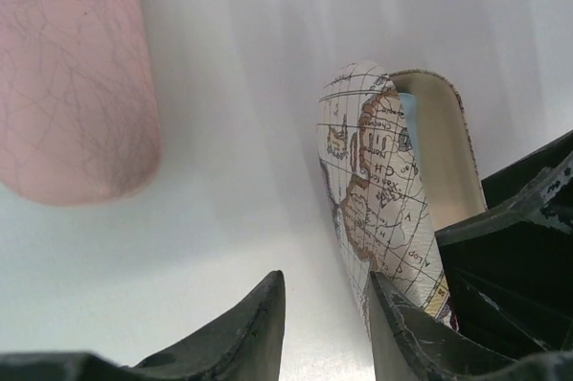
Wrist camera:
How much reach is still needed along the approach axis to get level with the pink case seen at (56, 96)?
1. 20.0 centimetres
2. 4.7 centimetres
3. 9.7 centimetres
2.
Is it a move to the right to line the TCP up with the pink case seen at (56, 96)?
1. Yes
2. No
2.
